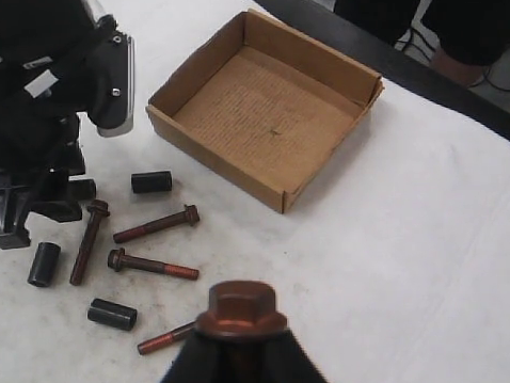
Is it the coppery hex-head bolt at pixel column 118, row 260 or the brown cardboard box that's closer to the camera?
the coppery hex-head bolt
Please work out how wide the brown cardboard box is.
6.3 inches
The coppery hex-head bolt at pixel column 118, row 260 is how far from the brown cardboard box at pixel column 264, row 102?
8.3 inches
